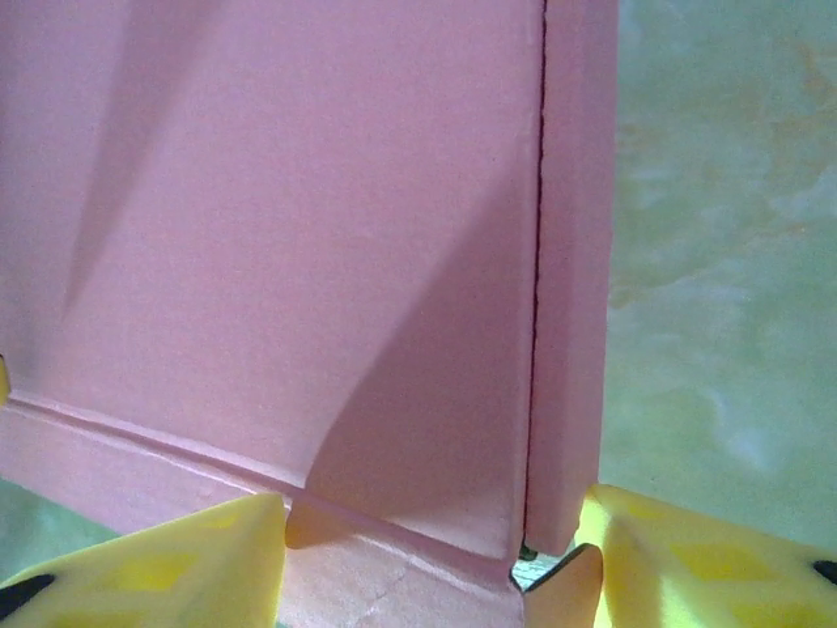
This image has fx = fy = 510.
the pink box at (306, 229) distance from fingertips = 2 in
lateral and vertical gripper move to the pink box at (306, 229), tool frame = left by 1 in / up by 2 in
